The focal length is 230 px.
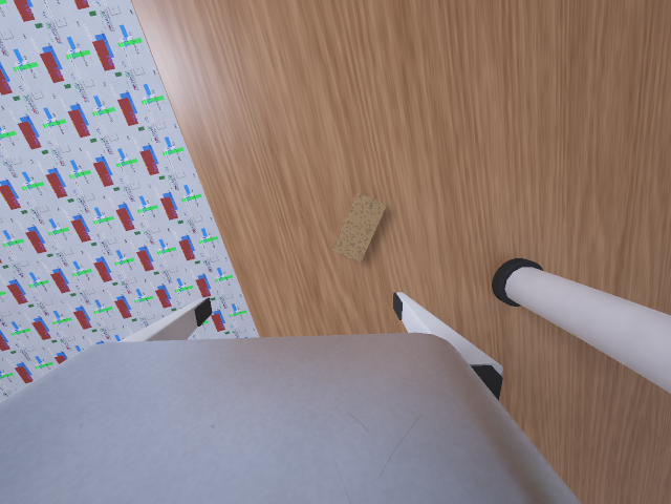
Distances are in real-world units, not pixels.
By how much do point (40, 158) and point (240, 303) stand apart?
2.943ft

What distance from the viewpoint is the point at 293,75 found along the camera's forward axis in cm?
33.3

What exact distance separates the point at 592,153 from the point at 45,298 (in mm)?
1793

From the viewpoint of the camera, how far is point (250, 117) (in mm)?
340

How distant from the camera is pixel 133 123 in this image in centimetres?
86.1

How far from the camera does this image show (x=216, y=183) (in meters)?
0.36

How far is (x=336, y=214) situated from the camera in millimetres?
386

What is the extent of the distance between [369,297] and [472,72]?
0.39 metres

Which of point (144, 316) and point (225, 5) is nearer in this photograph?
point (225, 5)

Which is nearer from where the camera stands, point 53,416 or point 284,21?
point 53,416

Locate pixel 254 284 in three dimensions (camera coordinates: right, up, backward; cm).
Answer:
(-13.9, -5.5, -40.2)

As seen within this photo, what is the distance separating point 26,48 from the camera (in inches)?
30.81

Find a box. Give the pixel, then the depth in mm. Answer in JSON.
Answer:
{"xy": [359, 227], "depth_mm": 371}

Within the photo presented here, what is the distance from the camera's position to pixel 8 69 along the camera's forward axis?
0.79 metres

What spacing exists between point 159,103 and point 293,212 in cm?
88.3

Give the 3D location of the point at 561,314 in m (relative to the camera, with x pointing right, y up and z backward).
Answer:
(0.311, -0.086, -0.323)

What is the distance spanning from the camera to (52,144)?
2.802 ft
